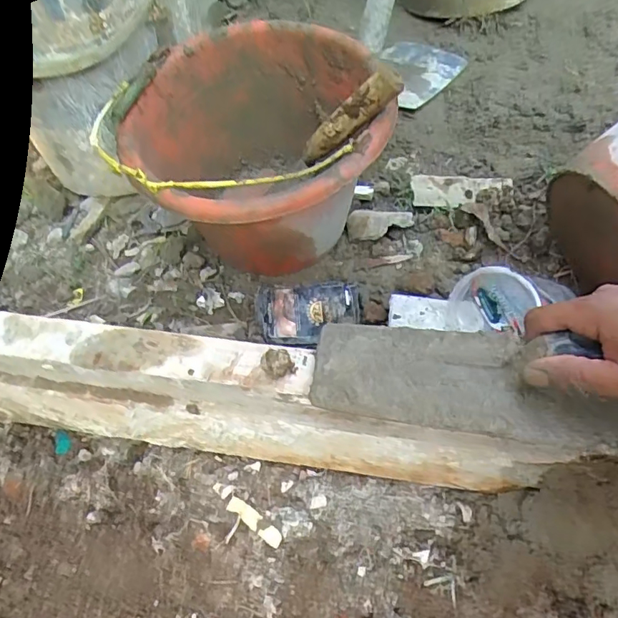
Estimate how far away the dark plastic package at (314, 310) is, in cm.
57.9
